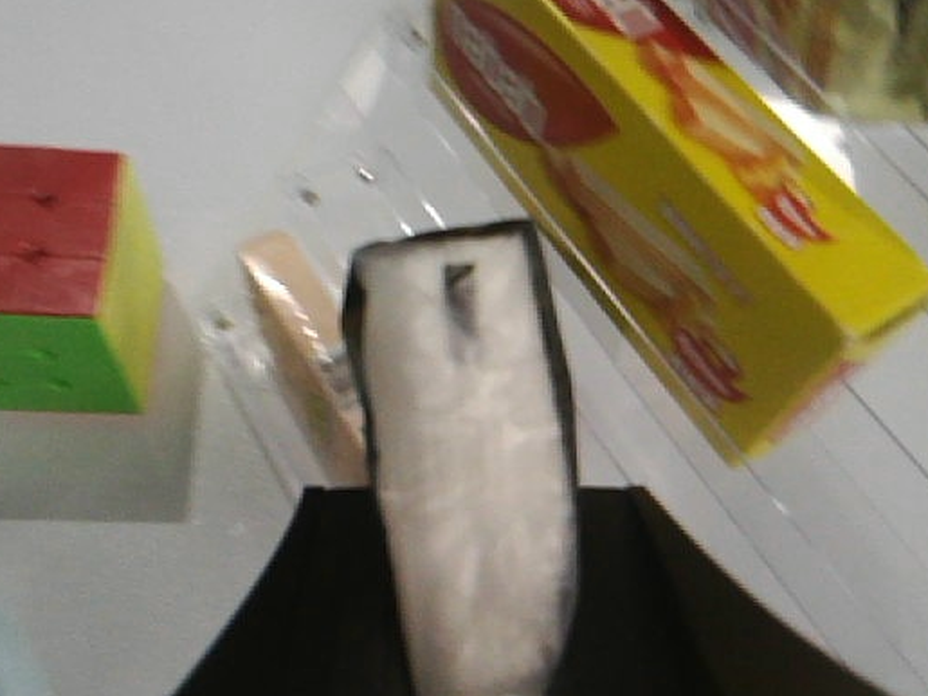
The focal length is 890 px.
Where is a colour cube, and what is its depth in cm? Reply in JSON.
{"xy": [26, 282], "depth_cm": 36.0}
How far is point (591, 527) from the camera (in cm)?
10.4
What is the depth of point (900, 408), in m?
0.499
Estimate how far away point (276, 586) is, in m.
0.094
